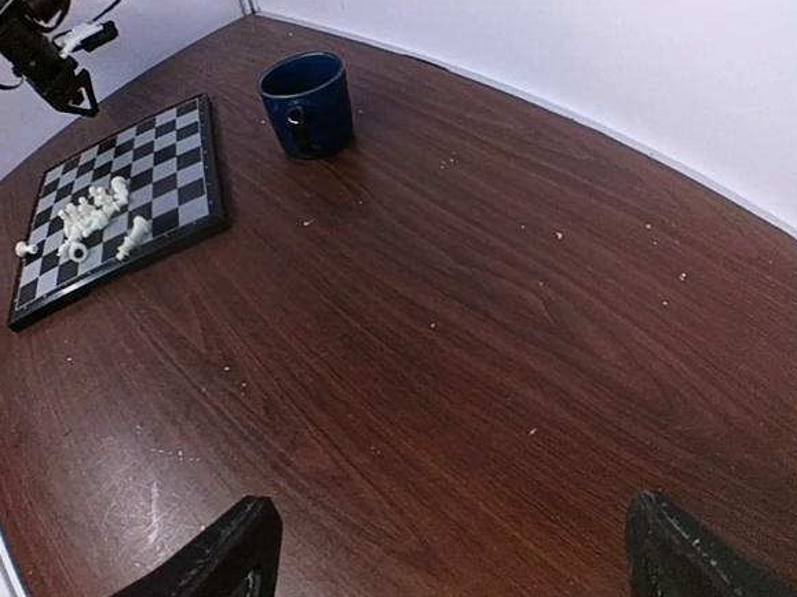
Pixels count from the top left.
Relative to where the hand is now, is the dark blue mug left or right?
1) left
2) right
1) left
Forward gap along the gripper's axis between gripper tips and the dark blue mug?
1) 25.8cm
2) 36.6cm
2) 36.6cm
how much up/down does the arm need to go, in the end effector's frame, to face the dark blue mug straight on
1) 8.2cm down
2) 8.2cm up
2) 8.2cm up
